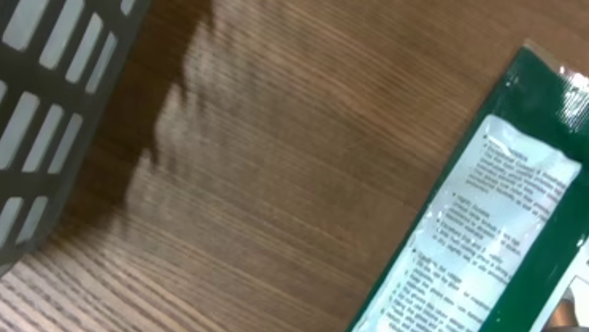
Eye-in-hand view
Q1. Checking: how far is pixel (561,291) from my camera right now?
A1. 23.4 centimetres.

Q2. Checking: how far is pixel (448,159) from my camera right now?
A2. 25.8 centimetres.

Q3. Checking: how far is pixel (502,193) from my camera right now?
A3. 24.4 centimetres.

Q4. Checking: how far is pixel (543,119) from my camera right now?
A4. 25.3 centimetres.

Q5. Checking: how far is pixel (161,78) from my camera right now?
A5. 26.7 centimetres.

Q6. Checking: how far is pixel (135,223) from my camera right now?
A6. 26.1 centimetres.

